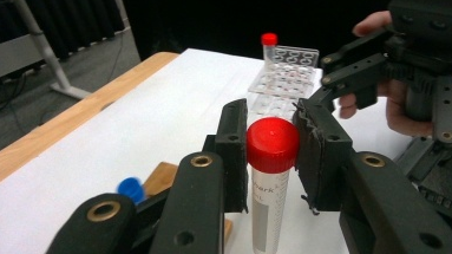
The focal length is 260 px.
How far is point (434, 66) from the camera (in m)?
0.171
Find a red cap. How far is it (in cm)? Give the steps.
Position in the image: (273, 138)
Endpoints: (273, 117), (273, 173)
Apparent size = 173 - 117 = 56 px
Real size ≈ 2.2 cm
Depth = focal length * real size / apparent size = 260 * 2.2 / 56 = 10.2 cm
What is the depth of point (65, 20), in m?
2.011
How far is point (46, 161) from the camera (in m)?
0.363
